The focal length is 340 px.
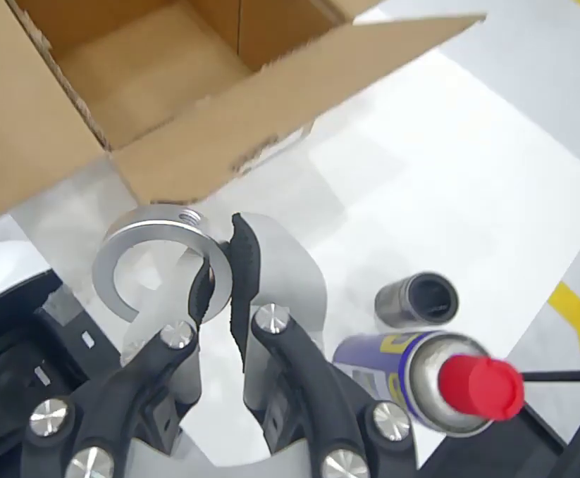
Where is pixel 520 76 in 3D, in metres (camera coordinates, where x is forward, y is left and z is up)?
(1.473, -0.926, 0.656)

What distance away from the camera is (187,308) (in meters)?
0.09

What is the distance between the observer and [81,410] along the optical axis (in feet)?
0.22

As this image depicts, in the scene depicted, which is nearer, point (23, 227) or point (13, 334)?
point (23, 227)

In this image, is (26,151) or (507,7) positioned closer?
(26,151)

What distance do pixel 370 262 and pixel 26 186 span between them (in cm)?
34.5

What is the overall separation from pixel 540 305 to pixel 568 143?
1.30m

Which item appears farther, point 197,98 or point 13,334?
point 13,334

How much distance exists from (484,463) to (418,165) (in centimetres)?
90.6

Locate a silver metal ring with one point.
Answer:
(151, 215)

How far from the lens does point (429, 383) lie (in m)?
0.22

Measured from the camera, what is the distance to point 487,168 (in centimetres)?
47.2

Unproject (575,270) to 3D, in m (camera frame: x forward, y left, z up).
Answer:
(1.213, -0.933, -0.106)

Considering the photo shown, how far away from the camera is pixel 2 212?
0.20m

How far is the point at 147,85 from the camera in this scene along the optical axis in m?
0.43

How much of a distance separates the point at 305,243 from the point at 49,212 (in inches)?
12.25

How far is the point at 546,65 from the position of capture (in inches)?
59.81

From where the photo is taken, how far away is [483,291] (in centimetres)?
41.8
